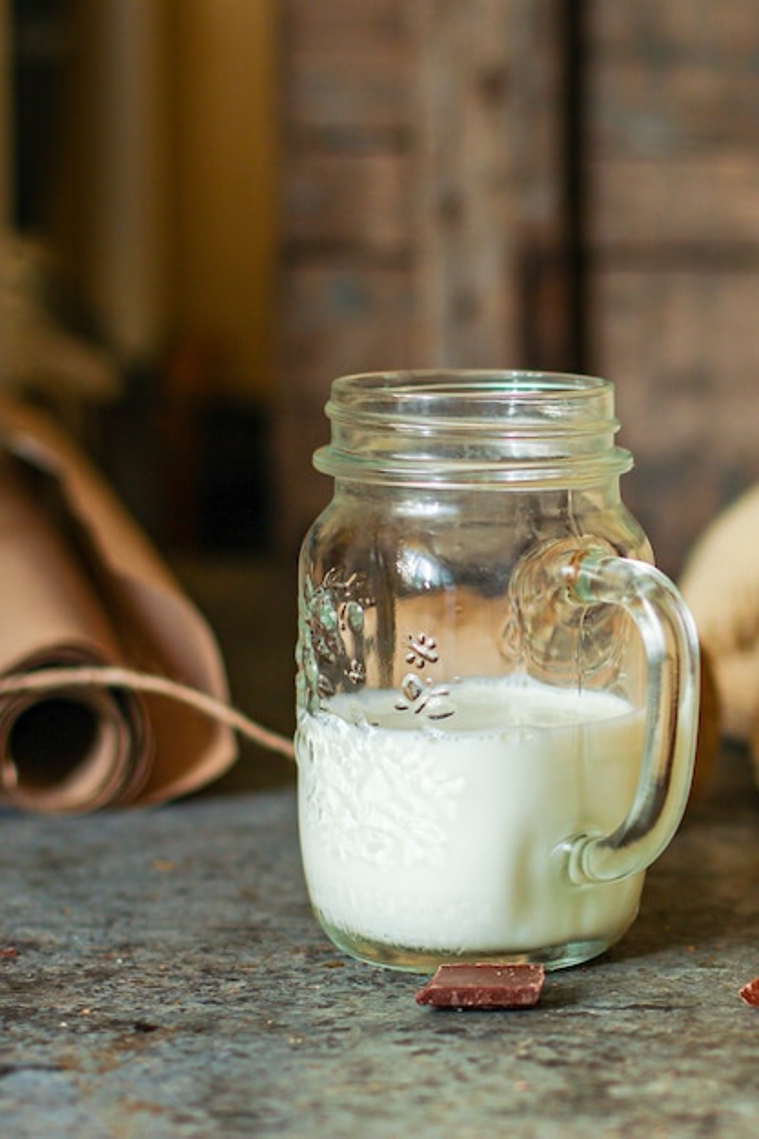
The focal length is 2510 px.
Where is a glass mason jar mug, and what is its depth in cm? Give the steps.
Location: (486, 672)
Opposite edges: (475, 372), (492, 956)
Size in the image = sqrt((492 - 475)^2 + (956 - 372)^2) = 584 px
Physical size ≈ 13.9 cm
Depth = focal length * physical size / size in the image = 2510 * 13.9 / 584 = 59.7 cm
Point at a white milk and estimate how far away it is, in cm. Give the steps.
Location: (465, 817)
Opposite edges: (301, 832), (632, 796)
Size in the image = sqrt((632 - 301)^2 + (832 - 796)^2) = 333 px
Physical size ≈ 7.9 cm
Depth = focal length * physical size / size in the image = 2510 * 7.9 / 333 = 59.5 cm
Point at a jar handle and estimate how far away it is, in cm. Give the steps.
Location: (659, 712)
Opposite edges: (641, 563), (641, 868)
Size in the image = 868 - 563 = 305 px
Physical size ≈ 7.0 cm
Depth = focal length * physical size / size in the image = 2510 * 7.0 / 305 = 57.6 cm
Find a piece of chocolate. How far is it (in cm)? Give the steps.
Location: (483, 985)
Opposite edges: (417, 992), (543, 981)
Size in the image = sqrt((543 - 417)^2 + (992 - 981)^2) = 126 px
Physical size ≈ 2.9 cm
Depth = focal length * physical size / size in the image = 2510 * 2.9 / 126 = 57.8 cm
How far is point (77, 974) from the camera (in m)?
0.614
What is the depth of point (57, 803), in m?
0.755
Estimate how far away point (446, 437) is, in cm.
59.0
